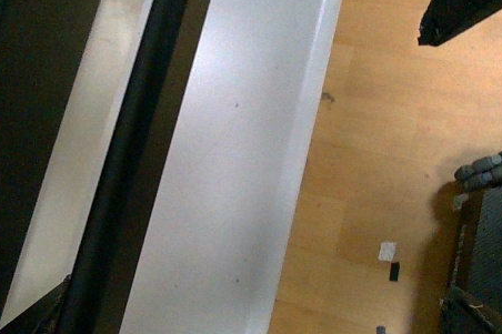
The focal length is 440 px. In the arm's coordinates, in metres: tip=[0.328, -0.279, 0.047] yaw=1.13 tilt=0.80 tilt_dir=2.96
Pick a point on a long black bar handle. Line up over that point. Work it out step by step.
Long black bar handle: at (127, 172)
Where the gripper would land: (316, 301)
Error right in the picture ~ -0.020 m
Error up in the picture ~ 0.018 m
Picture right, in the arm's axes = (cos(yaw), sin(yaw)) = (cos(1.13), sin(1.13)) = (0.427, 0.904)
Picture up, in the arm's axes = (-sin(yaw), cos(yaw)) = (-0.904, 0.427)
Move = error right * picture right + error up * picture up = -0.020 * (0.427, 0.904) + 0.018 * (-0.904, 0.427) = (-0.025, -0.010) m
Goal = tip + move = (0.328, -0.279) + (-0.025, -0.010) = (0.303, -0.289) m
Distance to move = sqrt((-0.025)**2 + (-0.010)**2) = 0.027 m
Lined up before the move (within 0.02 m)? 0.027 >= 0.02, so no
